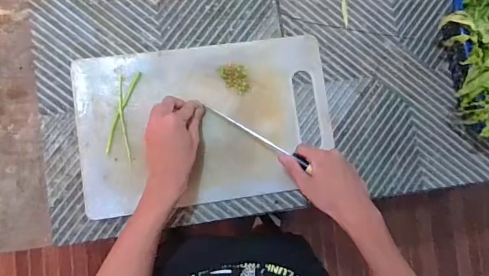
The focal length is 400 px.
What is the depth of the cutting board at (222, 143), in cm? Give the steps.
Endpoints: (78, 140), (329, 113)
Physical size ≈ 40.2 cm
Apparent size = √((329 − 78)² + (140 − 113)²) = 252 px
Distance from the camera = focal length × physical size / apparent size = 400 × 40.2 / 252 = 63.8 cm
